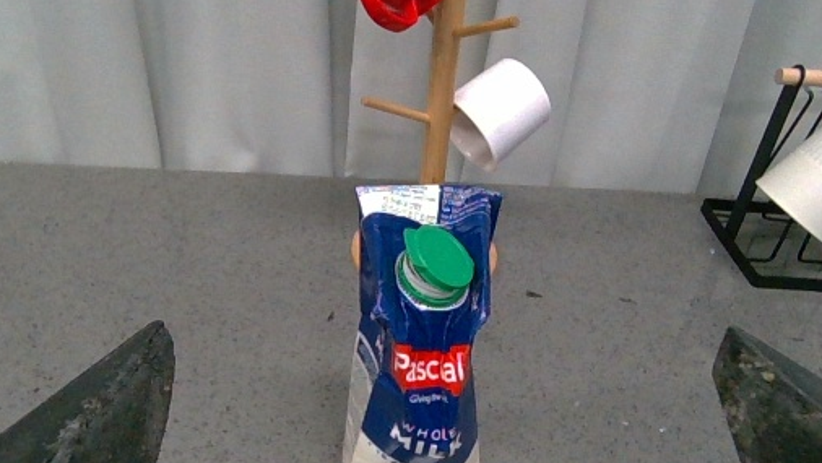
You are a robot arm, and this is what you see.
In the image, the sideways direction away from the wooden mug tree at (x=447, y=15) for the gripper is left.
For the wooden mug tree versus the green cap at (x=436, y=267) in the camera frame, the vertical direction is up.
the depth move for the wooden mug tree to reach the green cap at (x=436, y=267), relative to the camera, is closer
